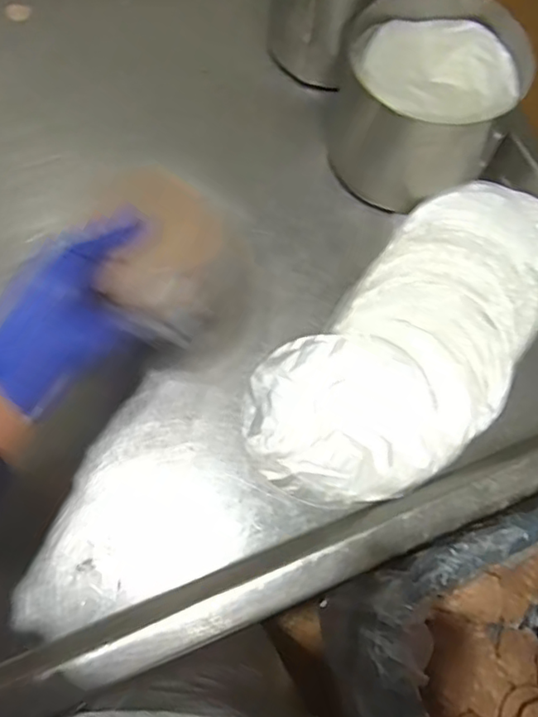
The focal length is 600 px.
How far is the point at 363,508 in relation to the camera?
42.9 cm

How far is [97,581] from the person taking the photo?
415mm

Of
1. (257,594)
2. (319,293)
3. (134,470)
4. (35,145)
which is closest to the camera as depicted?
(257,594)

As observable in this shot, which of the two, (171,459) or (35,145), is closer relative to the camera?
(171,459)

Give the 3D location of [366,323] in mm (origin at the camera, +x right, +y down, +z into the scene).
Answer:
(75, -27, 463)

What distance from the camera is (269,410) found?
45.6cm

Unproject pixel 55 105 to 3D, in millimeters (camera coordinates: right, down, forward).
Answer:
(-198, -235, 560)

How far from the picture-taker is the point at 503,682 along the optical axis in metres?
0.55

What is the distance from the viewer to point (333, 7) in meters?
0.51

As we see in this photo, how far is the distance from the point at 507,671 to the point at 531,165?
0.46m

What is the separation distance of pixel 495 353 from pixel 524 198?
0.14m

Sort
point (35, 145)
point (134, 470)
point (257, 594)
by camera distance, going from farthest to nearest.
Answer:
1. point (35, 145)
2. point (134, 470)
3. point (257, 594)

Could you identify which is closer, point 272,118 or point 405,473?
point 405,473

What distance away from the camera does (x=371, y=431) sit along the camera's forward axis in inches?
17.55

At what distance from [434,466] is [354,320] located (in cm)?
12.6

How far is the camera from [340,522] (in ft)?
1.40

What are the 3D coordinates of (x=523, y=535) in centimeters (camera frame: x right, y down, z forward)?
(16.5, 11.4, 38.5)

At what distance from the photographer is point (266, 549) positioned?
42.1 cm

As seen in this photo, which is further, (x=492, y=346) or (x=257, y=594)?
(x=492, y=346)

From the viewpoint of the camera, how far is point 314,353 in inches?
18.36

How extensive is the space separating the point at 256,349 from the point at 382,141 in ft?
0.65

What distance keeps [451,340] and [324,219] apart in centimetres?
15.6

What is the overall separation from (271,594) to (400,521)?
99 millimetres
